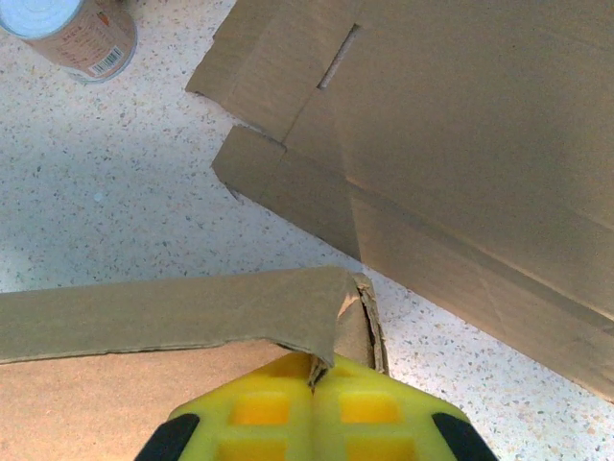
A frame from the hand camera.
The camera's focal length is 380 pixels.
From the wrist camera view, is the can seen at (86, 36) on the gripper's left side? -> yes
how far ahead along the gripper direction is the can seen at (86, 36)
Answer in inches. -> 9.6 in ahead.
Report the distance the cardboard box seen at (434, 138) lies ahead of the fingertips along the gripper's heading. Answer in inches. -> Around 8.1 in to go.
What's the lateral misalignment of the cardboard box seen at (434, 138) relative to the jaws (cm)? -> Just about 8.9 cm right.
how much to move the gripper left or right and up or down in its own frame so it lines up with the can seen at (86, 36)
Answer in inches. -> It's 6.6 in left and 3.2 in up.
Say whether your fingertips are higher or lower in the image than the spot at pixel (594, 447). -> In the image, the fingertips appear higher than the spot at pixel (594, 447).
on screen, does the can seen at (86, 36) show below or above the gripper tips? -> The can seen at (86, 36) appears above the gripper tips in the image.
